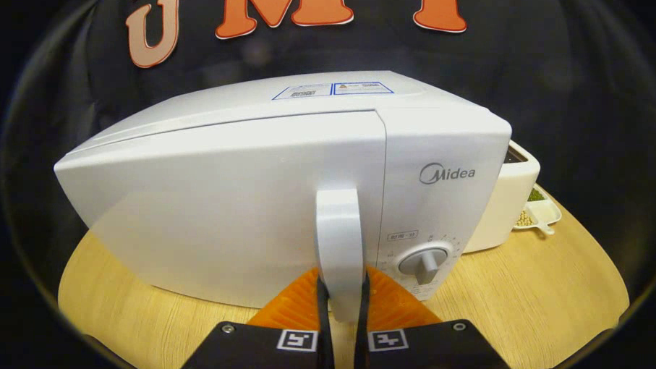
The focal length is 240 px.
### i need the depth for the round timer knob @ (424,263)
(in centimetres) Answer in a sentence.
Relative to the camera, the round timer knob @ (424,263) sits at a depth of 14.6 cm.

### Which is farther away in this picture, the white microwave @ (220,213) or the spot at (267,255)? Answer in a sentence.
Seen from the camera, of the white microwave @ (220,213) and the spot at (267,255) the further one is the spot at (267,255).

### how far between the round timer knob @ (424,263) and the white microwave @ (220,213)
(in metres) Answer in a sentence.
Measured in 3D, the distance from the round timer knob @ (424,263) to the white microwave @ (220,213) is 0.138 m.

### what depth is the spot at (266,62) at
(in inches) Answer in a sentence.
In camera coordinates, the spot at (266,62) has a depth of 19.0 in.

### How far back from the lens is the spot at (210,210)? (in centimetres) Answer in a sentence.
The spot at (210,210) lies at roughly 13.0 cm from the camera.

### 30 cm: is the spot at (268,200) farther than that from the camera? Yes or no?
No

